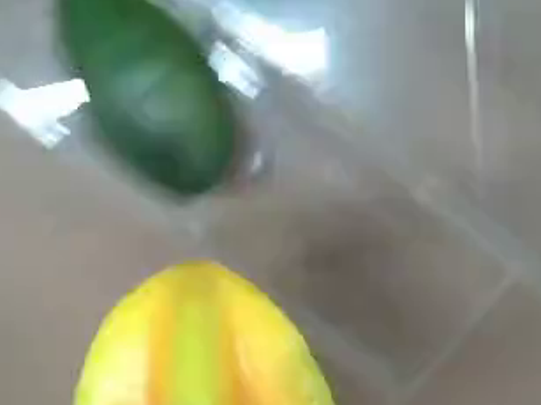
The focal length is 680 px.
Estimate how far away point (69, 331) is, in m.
0.36
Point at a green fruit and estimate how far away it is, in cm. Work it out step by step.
Pixel: (163, 115)
Endpoints: (90, 108), (202, 52)
Size in pixels = sqrt((202 - 90)^2 + (108 - 52)^2) = 125 px
True size ≈ 4.6 cm
Distance = focal length * true size / size in pixels = 680 * 4.6 / 125 = 25.0 cm
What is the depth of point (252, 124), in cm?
33.0
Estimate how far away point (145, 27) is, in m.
0.25
